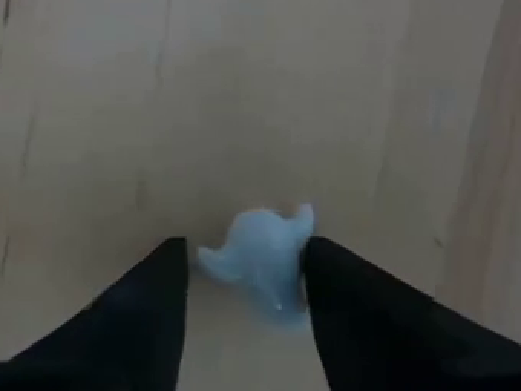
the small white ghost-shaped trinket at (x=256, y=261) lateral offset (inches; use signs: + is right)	+0.1
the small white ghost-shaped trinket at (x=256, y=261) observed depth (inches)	4.0
